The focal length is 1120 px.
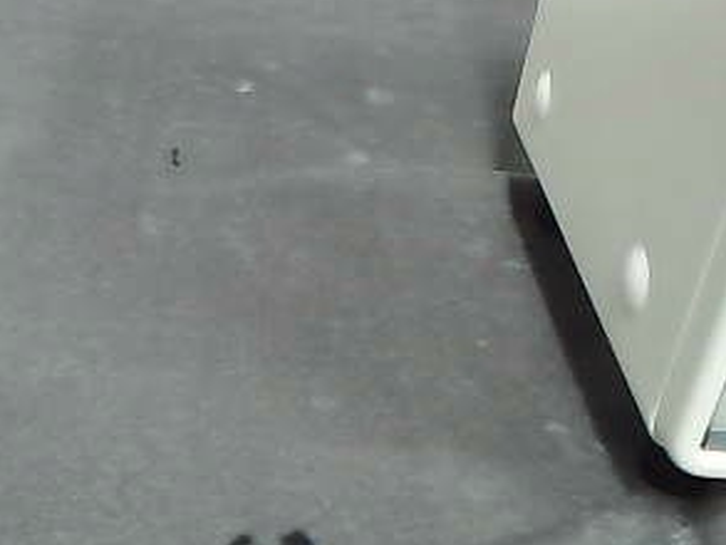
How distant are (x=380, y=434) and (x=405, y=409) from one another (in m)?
0.01

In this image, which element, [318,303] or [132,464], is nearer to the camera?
[132,464]

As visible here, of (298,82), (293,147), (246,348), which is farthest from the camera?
(298,82)

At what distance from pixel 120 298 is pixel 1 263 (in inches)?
1.74

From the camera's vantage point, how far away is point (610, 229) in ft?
1.08

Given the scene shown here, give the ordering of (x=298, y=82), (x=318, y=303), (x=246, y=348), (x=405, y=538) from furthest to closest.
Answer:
(x=298, y=82) > (x=318, y=303) > (x=246, y=348) > (x=405, y=538)

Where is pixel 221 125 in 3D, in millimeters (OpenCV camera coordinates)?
(-60, -63, 478)

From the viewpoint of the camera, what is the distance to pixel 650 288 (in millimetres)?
297

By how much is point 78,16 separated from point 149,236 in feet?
0.72

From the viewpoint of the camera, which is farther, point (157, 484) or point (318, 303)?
point (318, 303)

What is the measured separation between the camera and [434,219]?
431mm

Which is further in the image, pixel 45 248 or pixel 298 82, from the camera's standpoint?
pixel 298 82

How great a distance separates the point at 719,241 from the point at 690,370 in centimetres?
3.3

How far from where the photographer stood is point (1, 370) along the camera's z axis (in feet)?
1.05

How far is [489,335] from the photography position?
1.212 feet

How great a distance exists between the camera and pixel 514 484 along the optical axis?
0.31m

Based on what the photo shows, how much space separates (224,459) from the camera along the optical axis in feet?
0.98

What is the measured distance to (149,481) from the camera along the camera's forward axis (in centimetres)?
28.9

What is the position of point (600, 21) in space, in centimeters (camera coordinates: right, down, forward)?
(7.2, -7.7, 35.3)

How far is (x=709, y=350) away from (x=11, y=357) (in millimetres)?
192

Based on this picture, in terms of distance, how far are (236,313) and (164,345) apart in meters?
0.03

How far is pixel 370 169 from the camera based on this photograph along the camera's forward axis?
0.46m

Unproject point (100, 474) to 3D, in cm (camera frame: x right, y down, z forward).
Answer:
(-6.8, 5.3, 28.8)
